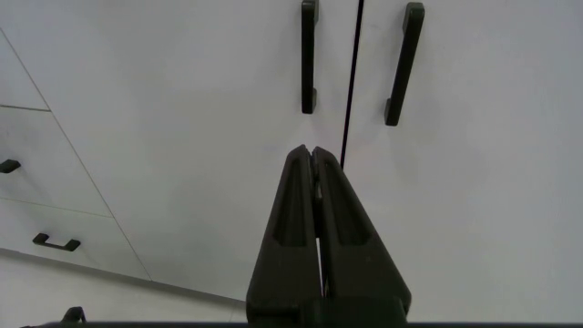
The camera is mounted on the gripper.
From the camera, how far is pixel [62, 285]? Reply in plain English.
Its depth is about 76.2 cm.

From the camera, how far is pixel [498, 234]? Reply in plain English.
Its depth is about 32.8 cm.

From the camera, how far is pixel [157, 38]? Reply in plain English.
Its depth is about 26.3 cm.

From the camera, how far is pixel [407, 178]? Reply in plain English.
Its depth is about 30.3 cm.

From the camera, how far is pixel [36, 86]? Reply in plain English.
Its depth is about 33.7 cm.

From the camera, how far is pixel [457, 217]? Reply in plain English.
Its depth is about 32.4 cm.

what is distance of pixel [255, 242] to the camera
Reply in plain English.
Estimated at 45.5 cm.

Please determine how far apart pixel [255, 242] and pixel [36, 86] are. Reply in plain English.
Close to 33.6 cm.

